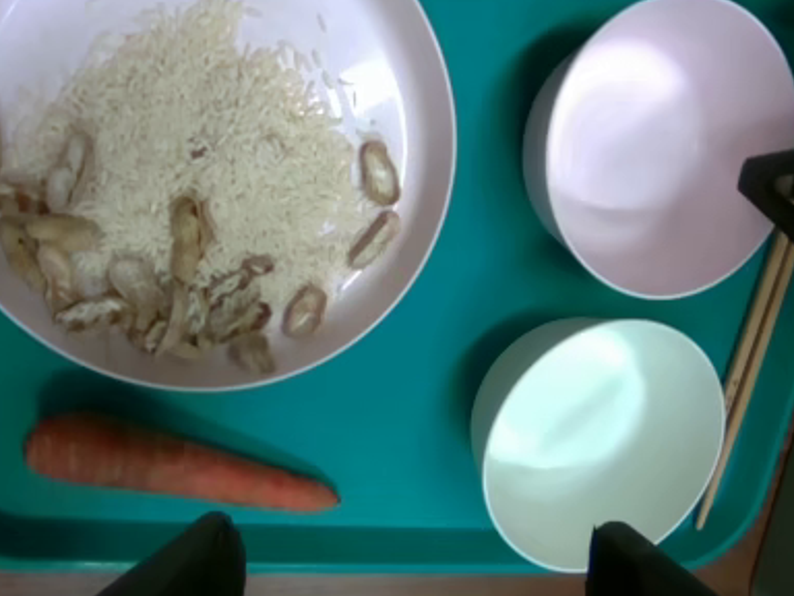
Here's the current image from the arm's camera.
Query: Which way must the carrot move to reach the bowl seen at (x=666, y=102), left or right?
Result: Right
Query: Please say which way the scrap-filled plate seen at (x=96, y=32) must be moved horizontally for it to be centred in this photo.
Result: Right
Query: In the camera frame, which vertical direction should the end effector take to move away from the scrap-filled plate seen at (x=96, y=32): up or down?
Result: Down
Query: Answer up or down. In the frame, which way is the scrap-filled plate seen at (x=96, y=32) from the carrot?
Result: Up
